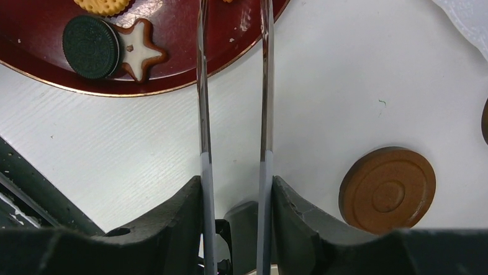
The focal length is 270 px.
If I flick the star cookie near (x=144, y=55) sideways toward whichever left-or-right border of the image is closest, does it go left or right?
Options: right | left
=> left
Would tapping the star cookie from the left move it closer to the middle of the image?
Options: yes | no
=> yes
